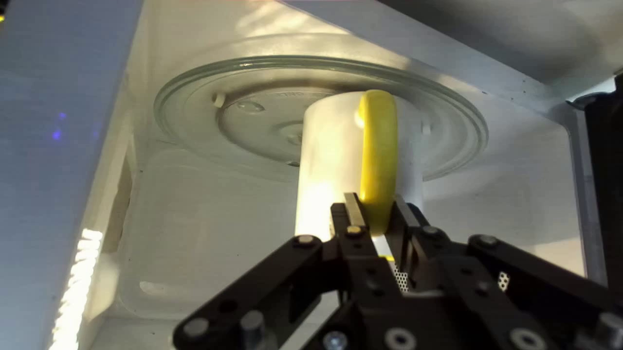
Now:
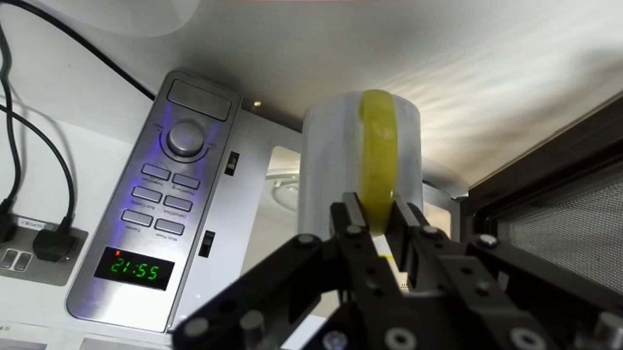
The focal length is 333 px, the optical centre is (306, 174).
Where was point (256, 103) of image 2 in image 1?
out of view
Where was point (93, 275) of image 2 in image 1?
out of view
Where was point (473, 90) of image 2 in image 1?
out of view
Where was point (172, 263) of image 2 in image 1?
out of view
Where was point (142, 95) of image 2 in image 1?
out of view
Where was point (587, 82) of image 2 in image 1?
out of view
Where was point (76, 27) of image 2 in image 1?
out of view
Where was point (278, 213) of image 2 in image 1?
[240, 162]
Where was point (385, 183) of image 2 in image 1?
moved
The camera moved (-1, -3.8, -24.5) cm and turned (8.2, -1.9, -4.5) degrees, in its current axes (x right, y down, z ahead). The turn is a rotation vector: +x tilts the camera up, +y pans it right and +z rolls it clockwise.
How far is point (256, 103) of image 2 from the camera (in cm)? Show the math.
In image 1: out of view, so can't triangulate
Depth by eye ≈ 39.6 cm
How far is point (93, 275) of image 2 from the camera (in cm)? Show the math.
In image 1: out of view, so can't triangulate
Depth by eye ≈ 26.0 cm
